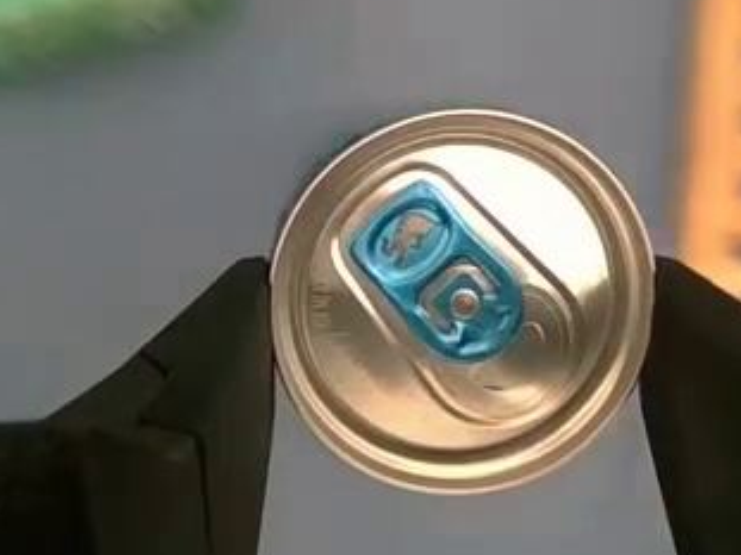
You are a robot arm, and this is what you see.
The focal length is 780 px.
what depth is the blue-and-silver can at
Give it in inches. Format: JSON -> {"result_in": 3.6}
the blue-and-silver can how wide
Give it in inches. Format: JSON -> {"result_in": 1.8}
